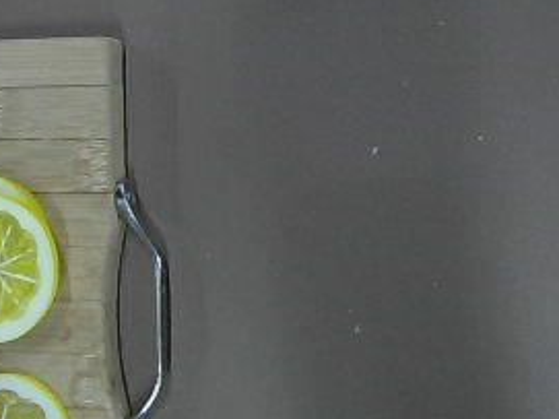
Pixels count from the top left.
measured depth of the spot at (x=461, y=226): 15.1in
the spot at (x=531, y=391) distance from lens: 15.1in
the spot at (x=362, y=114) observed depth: 15.3in
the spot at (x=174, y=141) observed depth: 16.2in
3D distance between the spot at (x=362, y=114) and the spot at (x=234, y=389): 5.0in
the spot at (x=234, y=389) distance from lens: 16.3in
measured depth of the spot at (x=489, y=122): 14.9in
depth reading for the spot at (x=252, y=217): 15.9in
